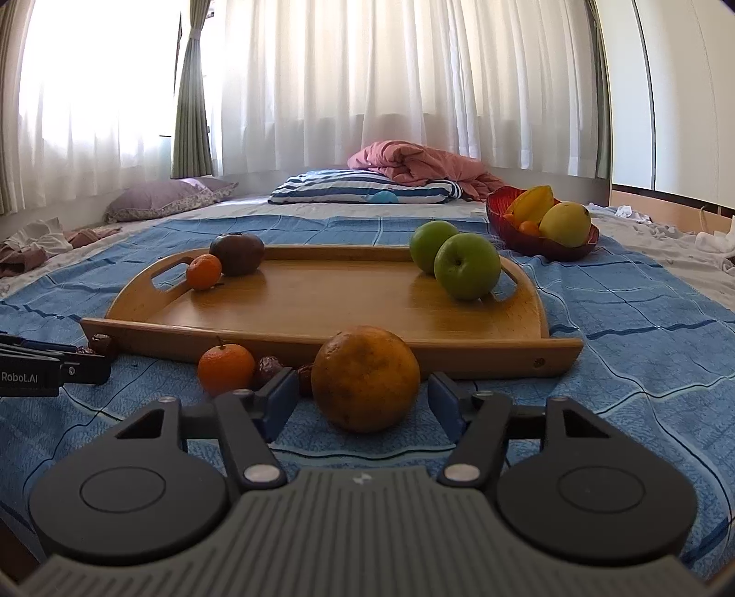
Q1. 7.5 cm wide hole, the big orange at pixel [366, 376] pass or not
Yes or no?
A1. yes

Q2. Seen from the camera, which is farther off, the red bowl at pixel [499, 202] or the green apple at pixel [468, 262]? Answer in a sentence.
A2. I think the red bowl.

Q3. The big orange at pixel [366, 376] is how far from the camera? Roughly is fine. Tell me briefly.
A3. 15 cm, roughly.

